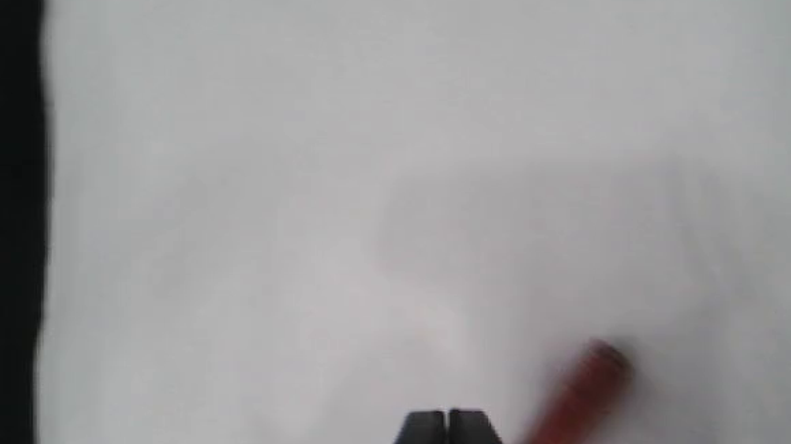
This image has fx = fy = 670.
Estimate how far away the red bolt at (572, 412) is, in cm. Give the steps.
Physical span ≈ 1.1 cm
Edge pixels: (552, 395), (595, 431)
Apparent span = √((595 - 552)² + (431 - 395)²) = 56 px
Depth = focal length · physical span / apparent span = 670 · 1.1 / 56 = 13.2 cm
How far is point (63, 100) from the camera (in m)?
0.297
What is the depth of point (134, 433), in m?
0.243
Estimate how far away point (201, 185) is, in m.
0.229
